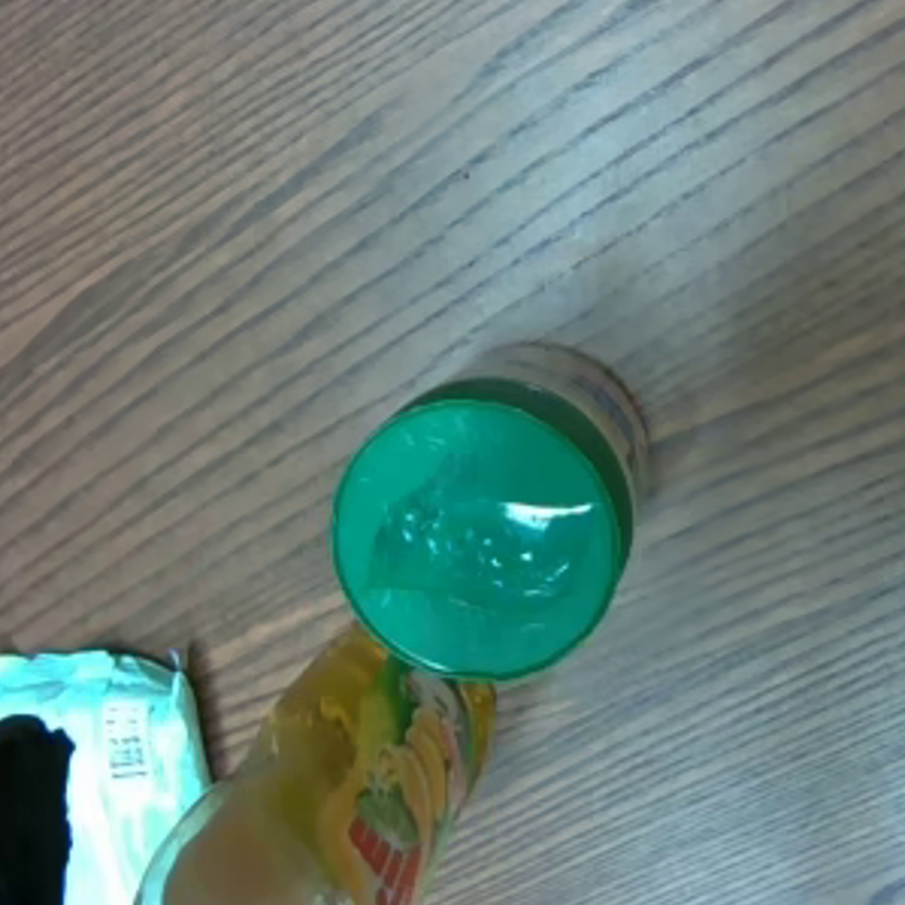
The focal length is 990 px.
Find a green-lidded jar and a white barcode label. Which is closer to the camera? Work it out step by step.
Green-lidded jar: pixel (488, 491), depth ≈ 21.1 cm
White barcode label: pixel (125, 715), depth ≈ 30.7 cm
Comparison: 21.1 < 30.7
Closer to the camera: green-lidded jar
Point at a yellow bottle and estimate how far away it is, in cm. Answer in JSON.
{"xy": [286, 876], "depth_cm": 21.0}
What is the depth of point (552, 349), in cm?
28.8
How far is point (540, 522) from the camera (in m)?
0.210
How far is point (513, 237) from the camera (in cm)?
28.3
